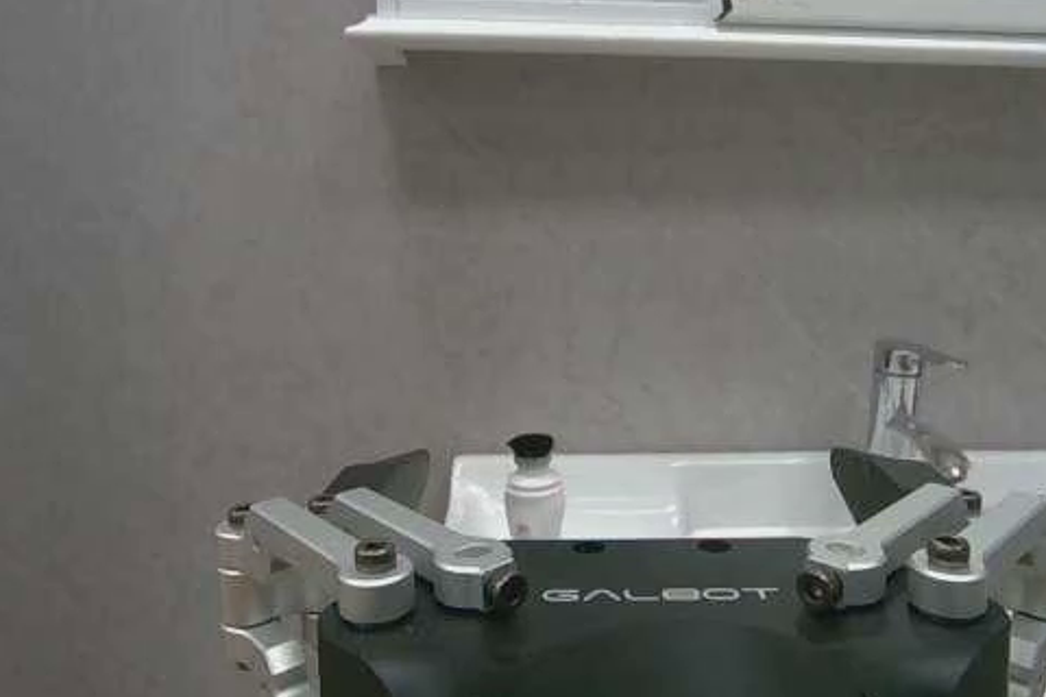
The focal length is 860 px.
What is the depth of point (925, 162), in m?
0.816
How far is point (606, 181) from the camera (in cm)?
79.6
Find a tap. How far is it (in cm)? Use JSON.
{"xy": [901, 436], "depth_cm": 73.6}
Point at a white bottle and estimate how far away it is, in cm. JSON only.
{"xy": [532, 486], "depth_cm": 57.5}
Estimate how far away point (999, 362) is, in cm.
84.0
